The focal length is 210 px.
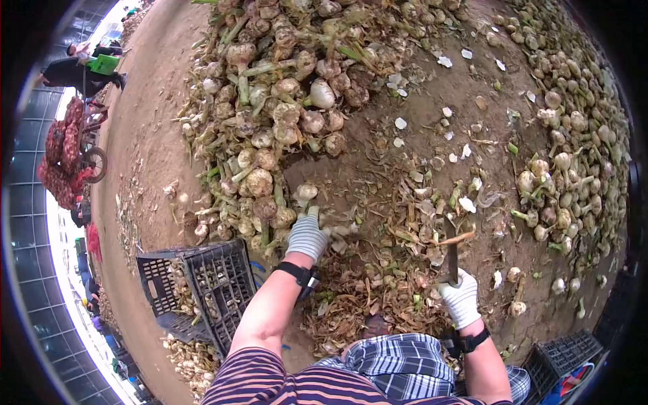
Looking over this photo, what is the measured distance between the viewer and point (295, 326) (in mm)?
571

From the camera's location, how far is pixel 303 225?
0.45 metres

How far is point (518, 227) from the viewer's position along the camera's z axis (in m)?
0.37

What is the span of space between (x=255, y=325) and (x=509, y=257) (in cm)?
60.5

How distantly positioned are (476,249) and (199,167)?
910 mm

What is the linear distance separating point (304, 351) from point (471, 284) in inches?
21.28

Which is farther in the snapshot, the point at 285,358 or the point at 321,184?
the point at 285,358

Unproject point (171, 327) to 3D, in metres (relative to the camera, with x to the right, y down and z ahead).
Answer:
(-0.560, 0.432, 0.505)

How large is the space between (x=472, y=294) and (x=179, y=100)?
124.2 centimetres

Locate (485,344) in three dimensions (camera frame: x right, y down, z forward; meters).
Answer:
(0.287, 0.246, 0.229)

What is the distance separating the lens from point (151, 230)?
80.8 centimetres

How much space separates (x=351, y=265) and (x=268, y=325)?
0.881 ft

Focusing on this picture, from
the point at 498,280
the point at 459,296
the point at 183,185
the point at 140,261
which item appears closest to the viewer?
the point at 459,296

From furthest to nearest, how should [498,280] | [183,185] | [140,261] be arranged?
[183,185] > [140,261] > [498,280]

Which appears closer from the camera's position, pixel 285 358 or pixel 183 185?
pixel 285 358

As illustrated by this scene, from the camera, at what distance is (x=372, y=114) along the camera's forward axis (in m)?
0.46

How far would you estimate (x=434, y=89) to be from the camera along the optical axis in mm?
411

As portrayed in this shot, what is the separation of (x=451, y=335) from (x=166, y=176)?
44.93 inches

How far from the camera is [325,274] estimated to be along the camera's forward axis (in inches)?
20.44

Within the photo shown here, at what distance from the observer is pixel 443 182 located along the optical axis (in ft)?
1.42

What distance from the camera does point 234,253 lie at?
1.816ft

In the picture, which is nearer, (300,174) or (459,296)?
(459,296)

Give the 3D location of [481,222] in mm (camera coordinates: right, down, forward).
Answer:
(377, 33, 403)
